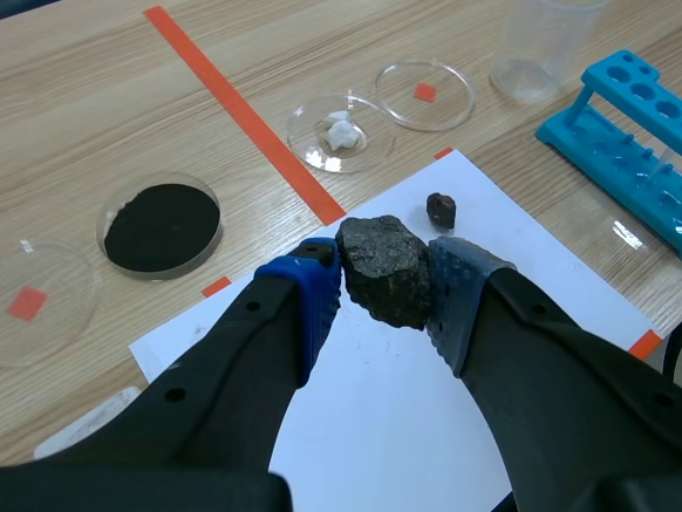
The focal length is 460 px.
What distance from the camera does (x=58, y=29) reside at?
0.444 metres

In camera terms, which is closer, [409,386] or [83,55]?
[409,386]

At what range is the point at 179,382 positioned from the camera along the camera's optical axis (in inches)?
3.01

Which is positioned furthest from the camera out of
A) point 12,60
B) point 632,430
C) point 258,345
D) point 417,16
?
point 417,16

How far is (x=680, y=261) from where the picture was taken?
1.117ft

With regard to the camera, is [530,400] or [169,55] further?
[169,55]

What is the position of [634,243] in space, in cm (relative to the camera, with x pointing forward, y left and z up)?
(34.7, -22.4, 1.0)

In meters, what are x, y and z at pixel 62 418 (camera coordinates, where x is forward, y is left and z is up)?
(0.263, 0.161, -0.095)

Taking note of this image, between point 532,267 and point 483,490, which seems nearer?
point 483,490

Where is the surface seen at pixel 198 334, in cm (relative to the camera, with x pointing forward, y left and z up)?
(29.3, 9.1, -5.0)

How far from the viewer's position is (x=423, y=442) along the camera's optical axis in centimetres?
26.6

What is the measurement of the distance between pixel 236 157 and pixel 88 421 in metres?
0.215

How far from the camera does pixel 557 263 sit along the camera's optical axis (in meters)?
0.334

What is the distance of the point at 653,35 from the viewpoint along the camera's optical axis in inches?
19.12

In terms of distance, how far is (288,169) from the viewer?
1.204ft

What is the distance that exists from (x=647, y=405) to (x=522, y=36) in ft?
1.269

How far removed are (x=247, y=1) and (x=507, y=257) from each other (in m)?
0.374

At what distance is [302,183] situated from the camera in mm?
361

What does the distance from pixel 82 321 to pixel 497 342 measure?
0.918 ft

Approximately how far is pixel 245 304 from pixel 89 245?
0.274 metres

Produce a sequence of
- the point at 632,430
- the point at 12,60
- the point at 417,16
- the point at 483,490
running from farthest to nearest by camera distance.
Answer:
1. the point at 417,16
2. the point at 12,60
3. the point at 483,490
4. the point at 632,430

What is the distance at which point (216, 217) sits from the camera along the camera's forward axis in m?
0.335

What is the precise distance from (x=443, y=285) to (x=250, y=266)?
0.728ft
